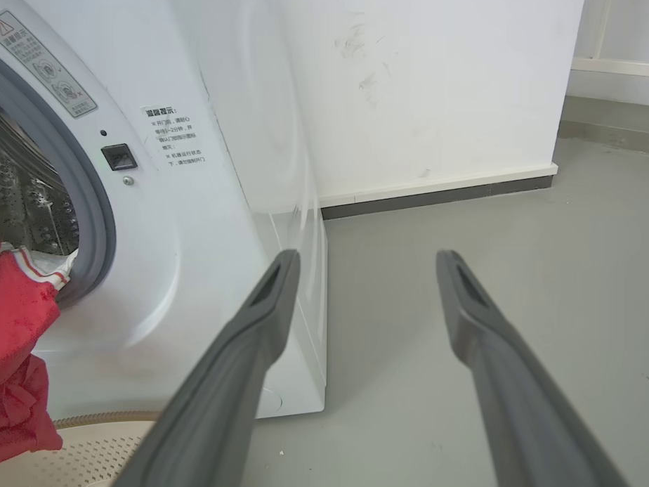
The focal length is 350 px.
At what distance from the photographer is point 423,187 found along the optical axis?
950 mm

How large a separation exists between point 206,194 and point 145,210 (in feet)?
0.254

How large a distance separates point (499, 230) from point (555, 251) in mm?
143

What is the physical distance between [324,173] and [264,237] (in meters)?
0.622

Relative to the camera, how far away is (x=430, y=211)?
0.983 m

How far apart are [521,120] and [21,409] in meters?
1.043

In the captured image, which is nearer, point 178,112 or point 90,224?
point 178,112

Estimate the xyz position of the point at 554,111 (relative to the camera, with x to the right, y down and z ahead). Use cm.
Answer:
(58.0, -33.6, 81.3)

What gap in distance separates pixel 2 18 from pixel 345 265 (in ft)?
2.340

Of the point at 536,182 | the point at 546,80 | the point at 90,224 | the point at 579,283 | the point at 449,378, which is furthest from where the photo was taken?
the point at 536,182

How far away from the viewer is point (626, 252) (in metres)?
0.715

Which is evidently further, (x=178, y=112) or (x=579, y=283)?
(x=579, y=283)

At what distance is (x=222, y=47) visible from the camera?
316mm

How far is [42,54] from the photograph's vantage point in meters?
0.269

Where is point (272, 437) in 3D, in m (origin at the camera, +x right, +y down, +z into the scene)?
(-0.085, 0.317, 0.579)

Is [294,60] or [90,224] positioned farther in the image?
[294,60]

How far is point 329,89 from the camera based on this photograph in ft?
2.705

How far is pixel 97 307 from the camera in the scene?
440 mm

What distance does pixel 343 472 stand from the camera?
514 millimetres

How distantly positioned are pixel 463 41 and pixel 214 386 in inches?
34.99

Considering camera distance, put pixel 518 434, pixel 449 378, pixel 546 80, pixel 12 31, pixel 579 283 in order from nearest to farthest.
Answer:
pixel 518 434
pixel 12 31
pixel 449 378
pixel 579 283
pixel 546 80

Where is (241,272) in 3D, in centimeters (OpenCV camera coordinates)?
(-8.5, 2.9, 37.3)

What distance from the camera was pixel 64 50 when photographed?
26.5cm
